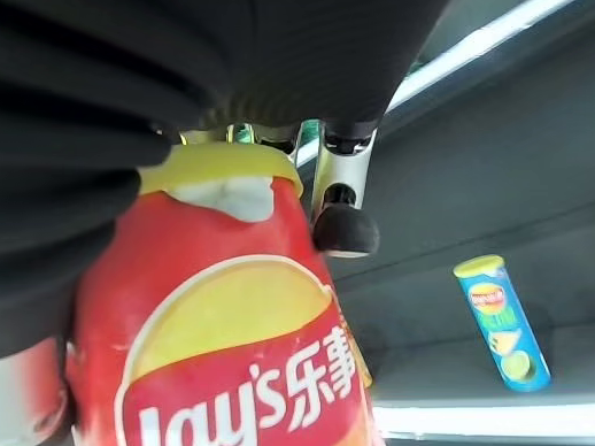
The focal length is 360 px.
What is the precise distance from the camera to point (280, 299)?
0.08 meters

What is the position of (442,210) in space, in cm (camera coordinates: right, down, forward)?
(27.6, -2.2, 74.0)

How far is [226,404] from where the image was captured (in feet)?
0.23

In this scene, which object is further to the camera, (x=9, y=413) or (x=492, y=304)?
(x=492, y=304)

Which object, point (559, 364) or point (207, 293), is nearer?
point (207, 293)

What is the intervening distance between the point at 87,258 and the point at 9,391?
0.03 m

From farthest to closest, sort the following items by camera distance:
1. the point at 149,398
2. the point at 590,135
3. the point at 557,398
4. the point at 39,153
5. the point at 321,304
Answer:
the point at 590,135
the point at 557,398
the point at 321,304
the point at 149,398
the point at 39,153

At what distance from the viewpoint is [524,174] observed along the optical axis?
25.41 inches

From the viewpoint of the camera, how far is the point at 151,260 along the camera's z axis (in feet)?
0.24

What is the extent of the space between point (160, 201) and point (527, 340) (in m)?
0.58

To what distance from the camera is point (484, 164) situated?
0.67 m

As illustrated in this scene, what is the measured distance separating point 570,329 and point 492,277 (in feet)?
0.60

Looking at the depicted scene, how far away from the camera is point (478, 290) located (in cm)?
54.0

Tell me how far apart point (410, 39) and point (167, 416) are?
81mm

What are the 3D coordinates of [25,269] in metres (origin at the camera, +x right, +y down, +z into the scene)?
(-0.043, 0.007, 0.052)

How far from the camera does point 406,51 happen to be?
0.07 m

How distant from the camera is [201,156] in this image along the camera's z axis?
0.297 feet

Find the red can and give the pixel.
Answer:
[239, 379]
